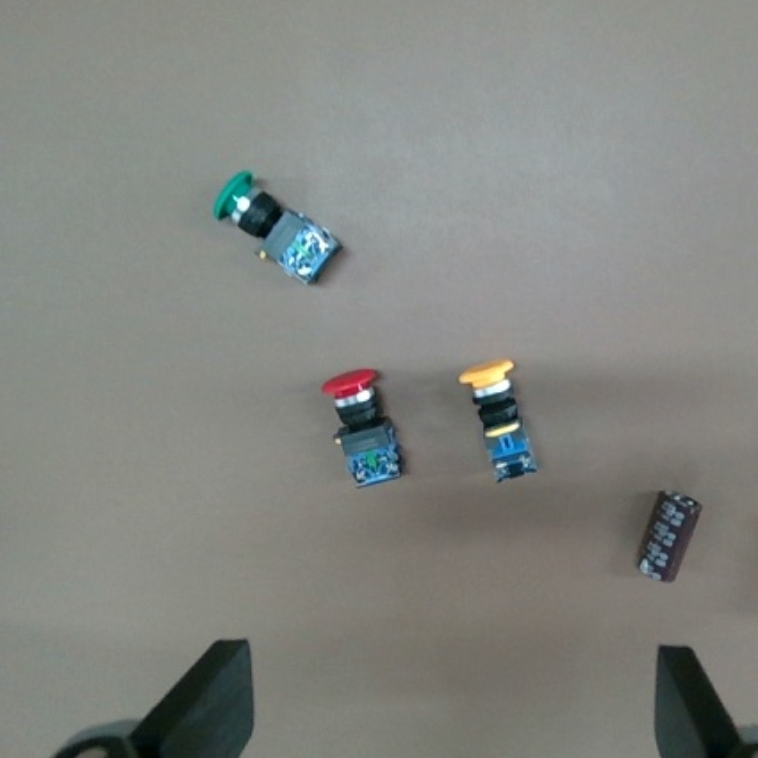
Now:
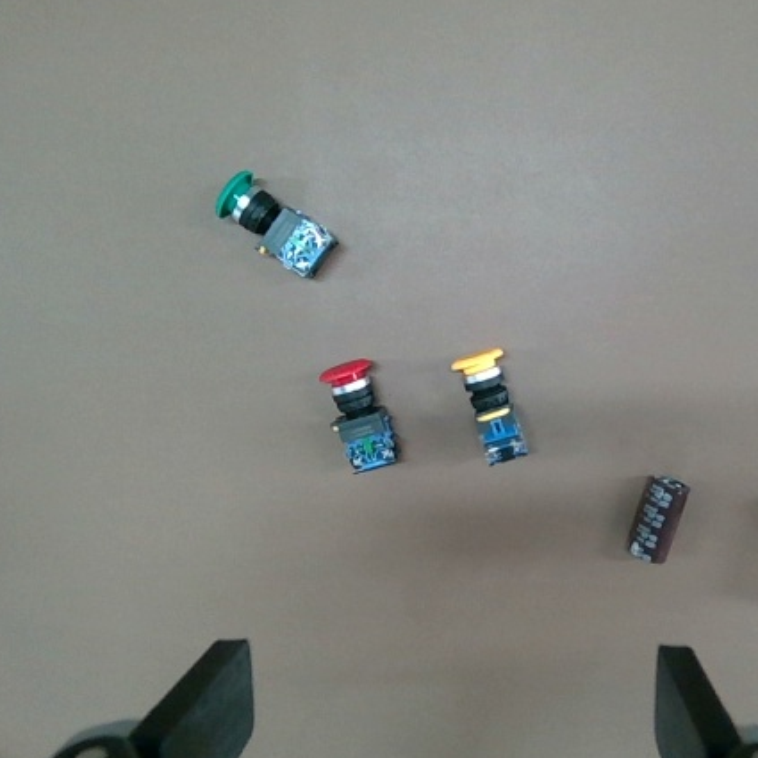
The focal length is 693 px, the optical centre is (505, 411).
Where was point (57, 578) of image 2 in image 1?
[49, 588]
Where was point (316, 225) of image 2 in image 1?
[319, 229]
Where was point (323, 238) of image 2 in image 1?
[327, 243]
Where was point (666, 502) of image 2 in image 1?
[677, 520]
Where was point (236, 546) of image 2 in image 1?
[234, 558]
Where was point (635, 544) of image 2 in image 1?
[645, 562]
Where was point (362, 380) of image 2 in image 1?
[367, 392]
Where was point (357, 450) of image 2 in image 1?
[360, 463]
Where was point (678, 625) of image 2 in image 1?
[686, 642]
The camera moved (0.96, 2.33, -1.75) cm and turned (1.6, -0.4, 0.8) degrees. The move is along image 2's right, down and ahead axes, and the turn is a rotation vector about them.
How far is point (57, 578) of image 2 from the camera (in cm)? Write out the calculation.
In image 1: (49, 588)
Lens distortion: small
Corrected for the turn = (49, 588) rotated by (-1.6, 0.4, -0.8) degrees = (55, 614)
Disparity in y = 614 - 578 = 36 px
Pixels from centre = 614 - 411 = 203 px
Depth = (focal length * move down - pixels from centre * move ahead) / disparity = (693 * 2.33 - 203 * (-1.75)) / 36 = (1614.69 - (-355.25)) / 36 = 1969.94 / 36 = 54.7 cm
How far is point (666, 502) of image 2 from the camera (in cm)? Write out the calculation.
In image 1: (677, 520)
Lens distortion: small
Corrected for the turn = (677, 520) rotated by (-1.6, 0.4, -0.8) degrees = (685, 538)
Disparity in y = 538 - 502 = 36 px
Pixels from centre = 538 - 411 = 127 px
Depth = (focal length * move down - pixels from centre * move ahead) / disparity = (693 * 2.33 - 127 * (-1.75)) / 36 = (1614.69 - (-222.25)) / 36 = 1836.94 / 36 = 51.0 cm
